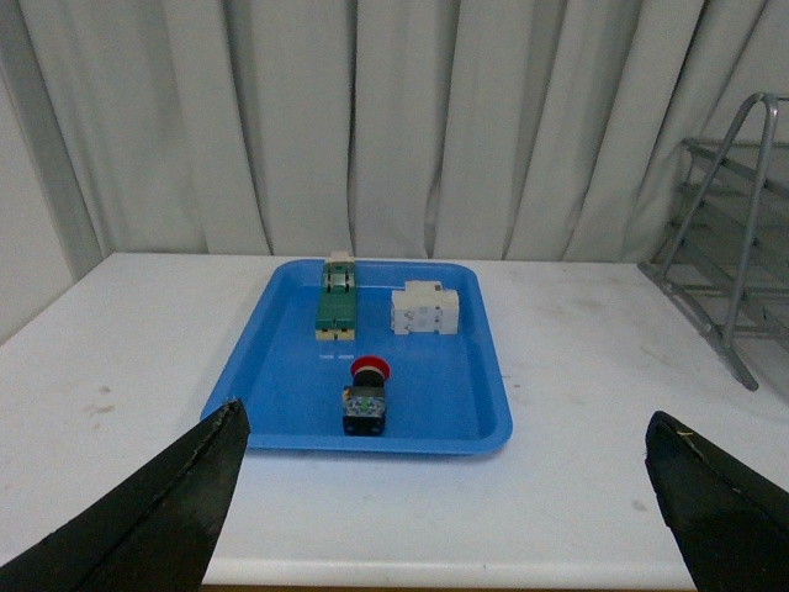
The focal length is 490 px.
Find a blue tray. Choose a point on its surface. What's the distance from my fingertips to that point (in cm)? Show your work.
Where the fingertips would meet: pixel (437, 407), depth ≈ 10.2 cm
Blue tray: pixel (448, 407), depth ≈ 47.2 cm
Forward = object depth - fingertip depth = 47.2 - 10.2 = 37.0 cm
Right of the fingertips ≈ 4.3 cm
Down from the fingertips ≈ 7.9 cm
Straight-line distance = √(forward² + right² + down²) = √(37.0² + 4.3² + 7.9²) = 38.1 cm
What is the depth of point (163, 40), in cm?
56.6
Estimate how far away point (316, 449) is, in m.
0.400
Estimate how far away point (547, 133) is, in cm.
62.3
